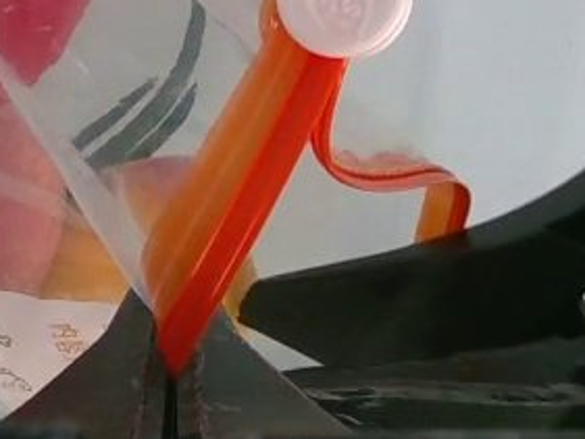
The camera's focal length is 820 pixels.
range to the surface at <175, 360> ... 10.2 cm
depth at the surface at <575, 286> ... 21.3 cm
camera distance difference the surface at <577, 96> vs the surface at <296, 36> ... 55.5 cm
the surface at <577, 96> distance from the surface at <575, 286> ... 47.7 cm
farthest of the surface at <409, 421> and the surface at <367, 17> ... the surface at <409, 421>
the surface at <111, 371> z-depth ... 9.5 cm
